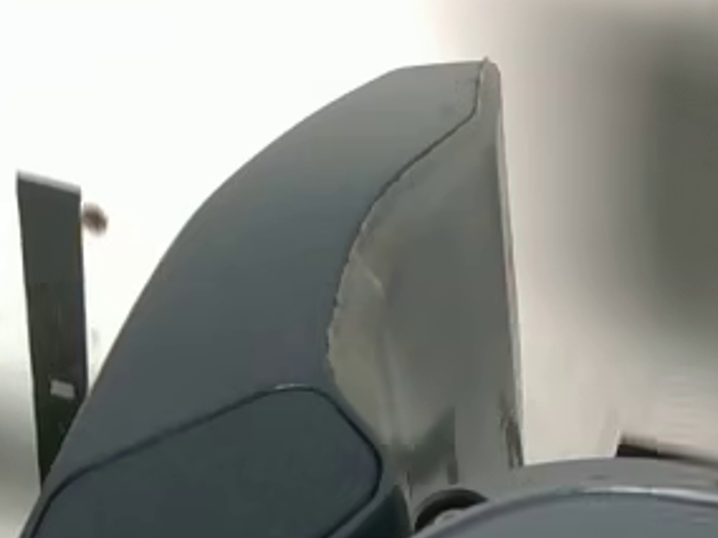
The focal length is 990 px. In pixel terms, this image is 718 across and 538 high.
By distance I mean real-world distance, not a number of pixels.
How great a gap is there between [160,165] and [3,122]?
1.85 inches

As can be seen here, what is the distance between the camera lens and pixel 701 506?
60mm

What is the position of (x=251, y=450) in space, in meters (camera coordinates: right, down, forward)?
(-0.007, 0.013, 0.075)

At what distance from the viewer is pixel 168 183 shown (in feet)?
0.944

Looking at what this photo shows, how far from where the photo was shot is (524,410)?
303mm

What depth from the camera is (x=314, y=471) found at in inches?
2.84

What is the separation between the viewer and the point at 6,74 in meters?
0.282

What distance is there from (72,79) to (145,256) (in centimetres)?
5.7

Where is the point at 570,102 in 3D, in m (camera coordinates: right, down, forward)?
(0.053, -0.042, 0.241)

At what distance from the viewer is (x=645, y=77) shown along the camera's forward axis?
0.231 metres

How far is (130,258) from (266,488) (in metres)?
0.244

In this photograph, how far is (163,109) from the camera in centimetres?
27.4

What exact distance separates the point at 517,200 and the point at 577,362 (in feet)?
0.182

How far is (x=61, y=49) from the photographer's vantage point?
27.2cm

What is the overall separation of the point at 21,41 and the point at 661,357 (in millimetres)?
197

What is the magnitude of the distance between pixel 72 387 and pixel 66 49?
123mm

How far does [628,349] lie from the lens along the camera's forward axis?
0.912 ft

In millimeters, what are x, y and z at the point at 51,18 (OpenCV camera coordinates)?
(-81, -67, 268)
